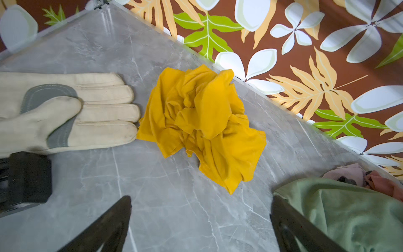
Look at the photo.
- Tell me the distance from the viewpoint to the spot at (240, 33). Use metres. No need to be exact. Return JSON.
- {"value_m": 0.37}
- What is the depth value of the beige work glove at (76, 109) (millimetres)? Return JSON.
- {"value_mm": 226}
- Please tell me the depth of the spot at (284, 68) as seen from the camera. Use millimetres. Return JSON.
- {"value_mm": 392}
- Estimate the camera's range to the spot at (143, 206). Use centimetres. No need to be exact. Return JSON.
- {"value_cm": 22}
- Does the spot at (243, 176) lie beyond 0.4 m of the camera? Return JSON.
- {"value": false}
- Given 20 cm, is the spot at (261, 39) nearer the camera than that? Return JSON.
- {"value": false}
